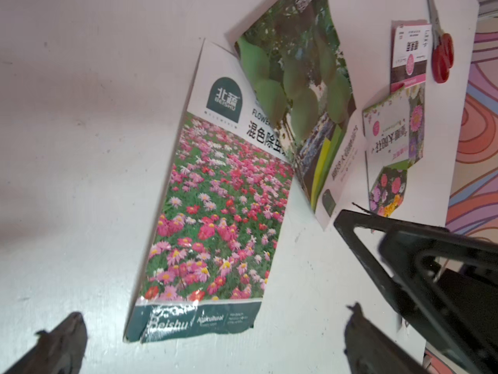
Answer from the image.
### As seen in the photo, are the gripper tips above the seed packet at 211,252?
no

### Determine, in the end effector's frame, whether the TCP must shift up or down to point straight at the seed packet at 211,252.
down

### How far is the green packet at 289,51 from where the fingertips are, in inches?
7.2 inches

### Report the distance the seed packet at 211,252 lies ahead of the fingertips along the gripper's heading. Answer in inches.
2.9 inches

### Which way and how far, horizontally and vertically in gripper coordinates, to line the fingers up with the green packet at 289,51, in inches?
2.3 inches right; 3.1 inches up

